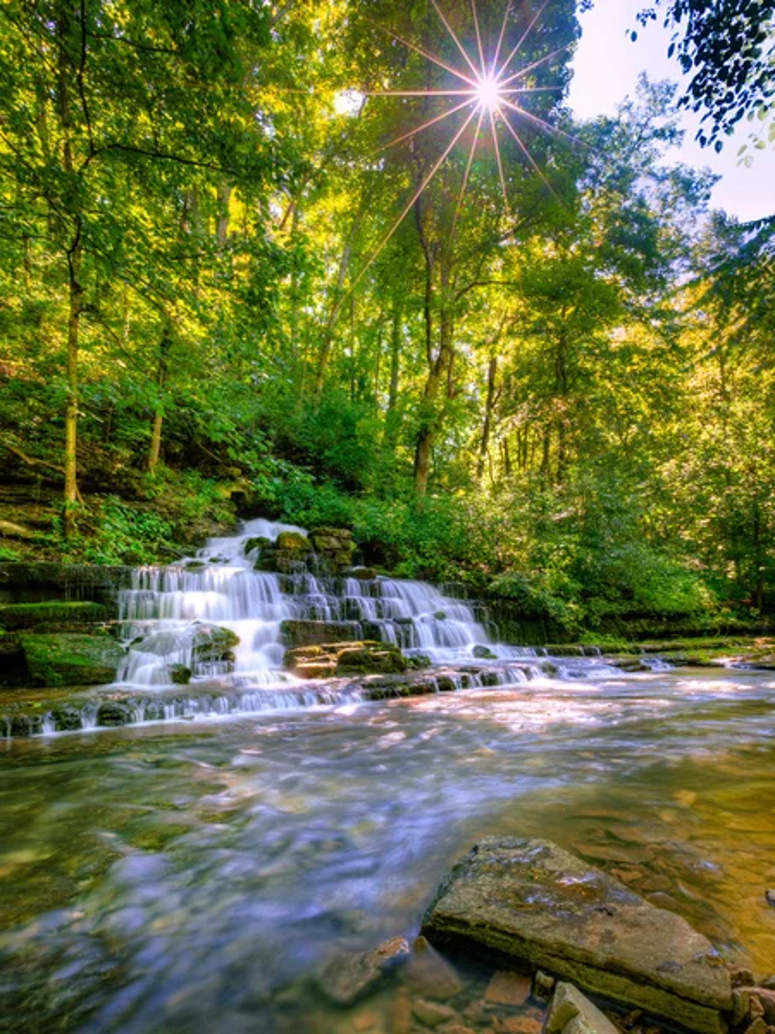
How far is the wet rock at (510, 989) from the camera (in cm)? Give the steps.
Opposite edges: (485, 989), (531, 989)
Real size: about 15.7 cm
Size in pixels = 531 - 485 = 46 px
Focal length: about 470 px
Distance = focal length * real size / size in pixels = 470 * 15.7 / 46 = 160.4 cm
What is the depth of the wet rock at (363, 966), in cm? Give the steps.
Opposite edges: (327, 1000), (401, 936)
Real size: about 37.1 cm
Size in pixels = sqrt((401 - 327)^2 + (1000 - 936)^2) = 98 px
Distance = focal length * real size / size in pixels = 470 * 37.1 / 98 = 177.9 cm
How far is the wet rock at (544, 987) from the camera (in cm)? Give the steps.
Opposite edges: (542, 971), (543, 1000)
Real size: about 9.6 cm
Size in pixels = sqrt((543 - 542)^2 + (1000 - 971)^2) = 29 px
Distance = focal length * real size / size in pixels = 470 * 9.6 / 29 = 155.6 cm
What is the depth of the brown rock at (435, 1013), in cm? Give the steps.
Opposite edges: (411, 1007), (458, 1016)
Real size: about 15.7 cm
Size in pixels = sqrt((458 - 411)^2 + (1016 - 1007)^2) = 48 px
Distance = focal length * real size / size in pixels = 470 * 15.7 / 48 = 153.7 cm
